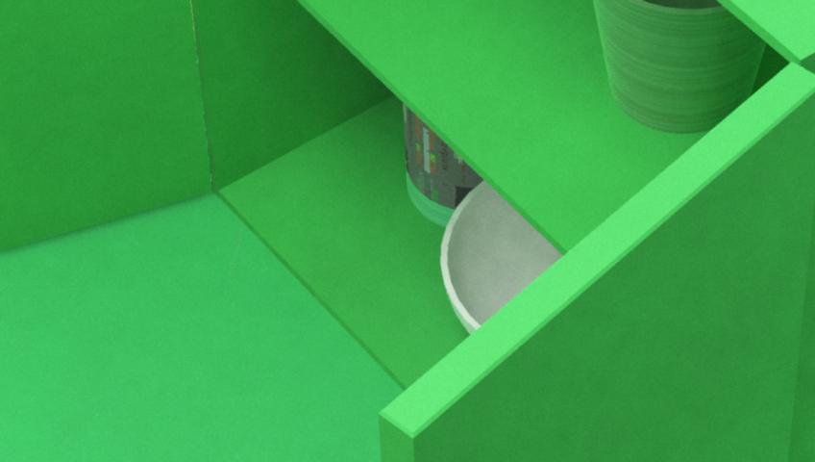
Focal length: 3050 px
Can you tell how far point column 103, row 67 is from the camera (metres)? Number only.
1.41

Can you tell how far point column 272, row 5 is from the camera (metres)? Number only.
1.44

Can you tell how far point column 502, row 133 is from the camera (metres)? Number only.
1.24

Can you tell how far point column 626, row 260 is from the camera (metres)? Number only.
0.93

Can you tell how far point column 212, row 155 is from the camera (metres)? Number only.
1.48

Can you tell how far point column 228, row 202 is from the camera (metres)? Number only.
1.49

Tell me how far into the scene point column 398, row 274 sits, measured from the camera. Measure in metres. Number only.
1.46

